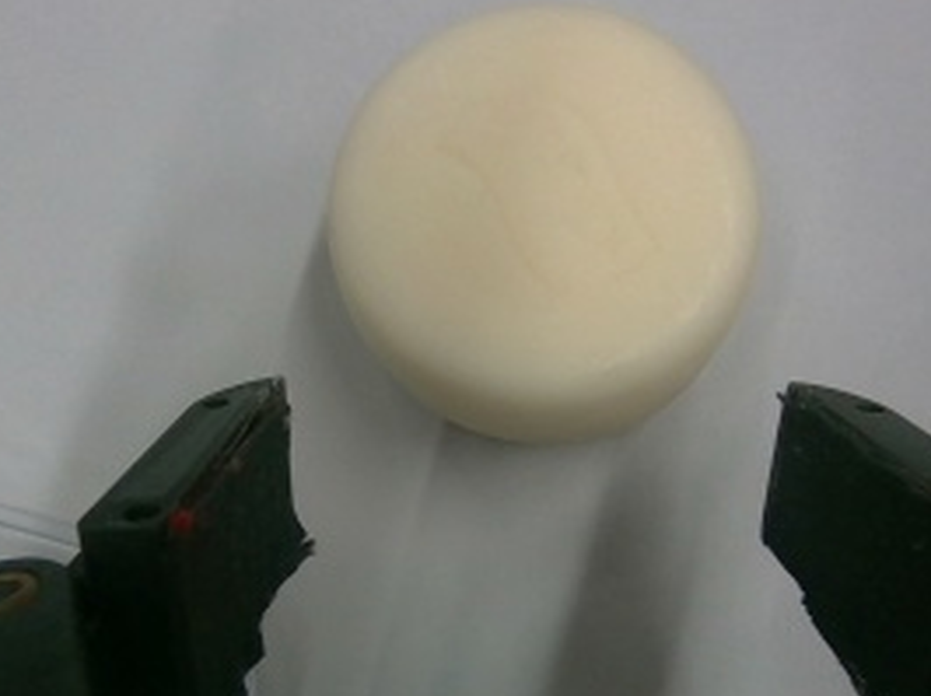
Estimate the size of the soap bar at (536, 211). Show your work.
Actual size ≈ 6.4 cm
Opposite edges: (395, 69), (699, 374)
Size in the image = sqrt((699 - 395)^2 + (374 - 69)^2) = 431 px
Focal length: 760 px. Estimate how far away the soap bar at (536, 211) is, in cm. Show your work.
Distance = focal length * actual size / size in the image = 760 * 6.4 / 431 = 11.3 cm
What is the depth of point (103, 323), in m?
0.15
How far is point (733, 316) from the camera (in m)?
0.11
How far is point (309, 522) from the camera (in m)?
0.14
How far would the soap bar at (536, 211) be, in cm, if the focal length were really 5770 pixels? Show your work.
Distance = focal length * actual size / size in the image = 5770 * 6.4 / 431 = 85.7 cm
